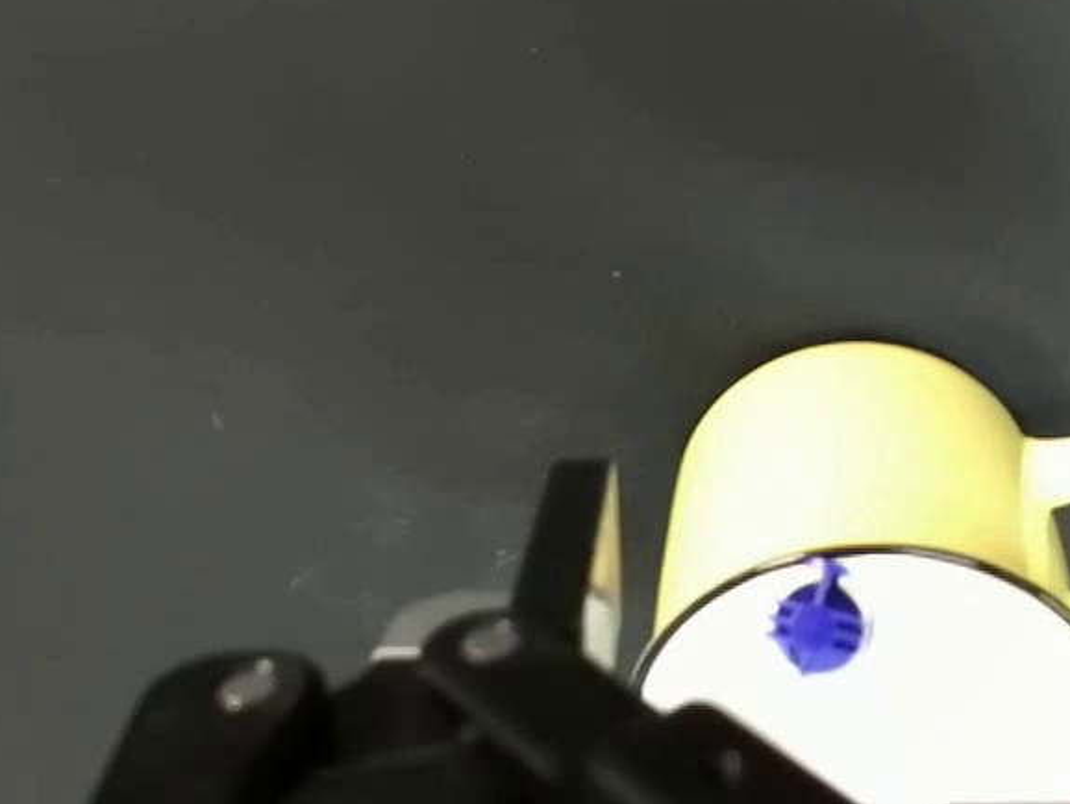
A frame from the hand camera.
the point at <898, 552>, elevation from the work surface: 83 millimeters.
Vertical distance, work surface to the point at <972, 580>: 85 millimeters.
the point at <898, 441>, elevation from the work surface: 43 millimeters.
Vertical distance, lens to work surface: 278 millimeters.
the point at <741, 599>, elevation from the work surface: 83 millimeters.
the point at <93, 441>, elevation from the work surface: 0 millimeters.
